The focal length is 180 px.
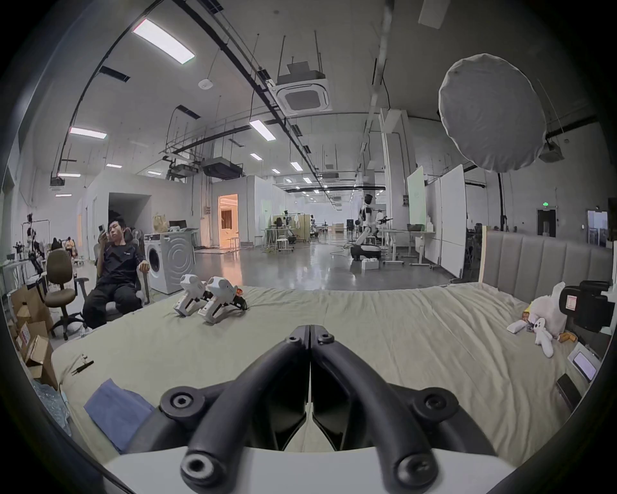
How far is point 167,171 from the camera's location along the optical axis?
5.537 meters

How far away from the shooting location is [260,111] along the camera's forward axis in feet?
13.658

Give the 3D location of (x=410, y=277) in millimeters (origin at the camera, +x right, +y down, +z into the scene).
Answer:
(1700, 496, 2724)

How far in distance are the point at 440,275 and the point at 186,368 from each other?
3.474 m

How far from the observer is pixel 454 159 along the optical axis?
5265mm

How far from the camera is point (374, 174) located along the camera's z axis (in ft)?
22.090

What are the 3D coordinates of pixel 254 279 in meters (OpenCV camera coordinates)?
(-0.946, 0.565, 3.040)

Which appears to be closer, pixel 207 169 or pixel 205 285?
pixel 205 285

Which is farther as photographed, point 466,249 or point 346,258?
point 346,258

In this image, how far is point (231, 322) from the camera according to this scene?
25.84 inches

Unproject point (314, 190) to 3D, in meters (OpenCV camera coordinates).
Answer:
(0.212, -2.330, 7.187)

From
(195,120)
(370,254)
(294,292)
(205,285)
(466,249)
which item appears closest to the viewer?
(205,285)

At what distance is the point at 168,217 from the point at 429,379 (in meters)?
7.870

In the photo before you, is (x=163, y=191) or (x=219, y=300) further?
(x=163, y=191)

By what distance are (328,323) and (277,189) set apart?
754.1cm

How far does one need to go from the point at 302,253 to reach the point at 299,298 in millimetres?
4515

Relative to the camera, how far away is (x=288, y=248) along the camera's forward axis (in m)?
5.762

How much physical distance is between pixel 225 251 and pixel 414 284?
5608 mm

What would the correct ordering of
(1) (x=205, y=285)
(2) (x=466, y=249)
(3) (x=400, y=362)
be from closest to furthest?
(3) (x=400, y=362), (1) (x=205, y=285), (2) (x=466, y=249)

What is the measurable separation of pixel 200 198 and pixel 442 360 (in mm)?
8039

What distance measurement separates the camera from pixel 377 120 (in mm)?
5125

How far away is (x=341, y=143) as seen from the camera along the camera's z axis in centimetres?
658.5

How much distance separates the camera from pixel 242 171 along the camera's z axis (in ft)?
22.391
